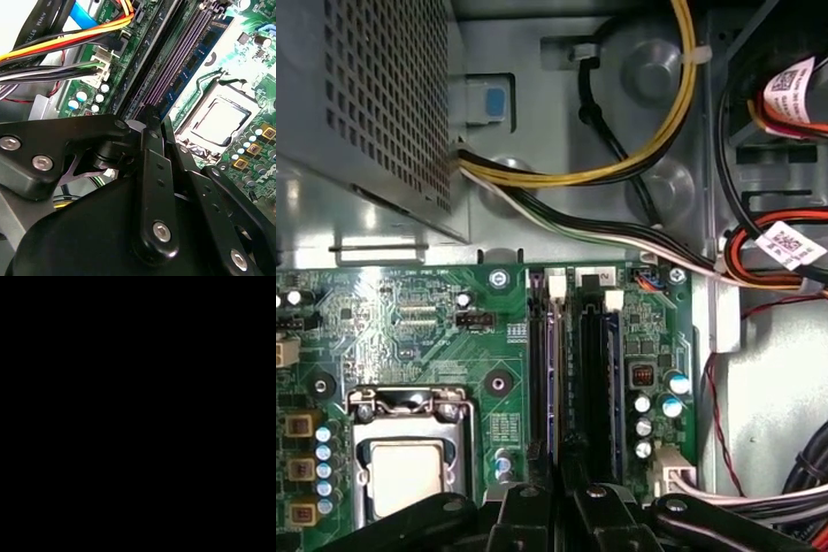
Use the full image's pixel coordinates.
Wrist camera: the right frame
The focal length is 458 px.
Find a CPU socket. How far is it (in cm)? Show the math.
Location: (406, 472)
Edge pixels: (353, 457), (472, 449)
Apparent size = sqrt((472 - 353)^2 + (457 - 449)^2) = 119 px
Physical size: about 4.9 cm
Depth = focal length * physical size / apparent size = 458 * 4.9 / 119 = 18.9 cm
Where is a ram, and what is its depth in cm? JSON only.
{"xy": [616, 380], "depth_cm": 16.2}
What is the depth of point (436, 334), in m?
0.19
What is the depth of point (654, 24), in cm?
19.5
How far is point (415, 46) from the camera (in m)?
0.12
